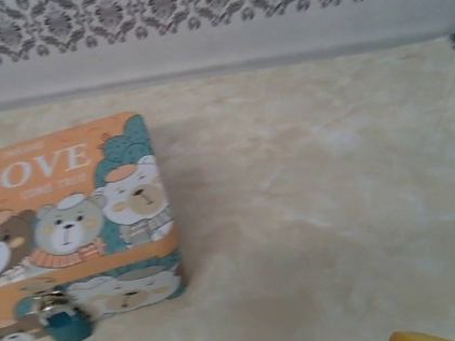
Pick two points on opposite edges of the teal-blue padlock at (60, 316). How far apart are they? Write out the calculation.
Actual size ≈ 2.3 cm
Opposite edges: (46, 328), (74, 305)
Size in pixels = √((74 - 46)² + (328 - 305)²) = 36 px
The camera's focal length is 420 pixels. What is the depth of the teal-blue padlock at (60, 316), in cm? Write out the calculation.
Depth = focal length × actual size / size in pixels = 420 × 2.3 / 36 = 26.8 cm
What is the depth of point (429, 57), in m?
0.42
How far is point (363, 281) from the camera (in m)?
0.28
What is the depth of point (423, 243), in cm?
29.0
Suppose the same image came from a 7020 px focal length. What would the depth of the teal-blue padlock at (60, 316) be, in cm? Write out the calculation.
Depth = focal length × actual size / size in pixels = 7020 × 2.3 / 36 = 448.5 cm
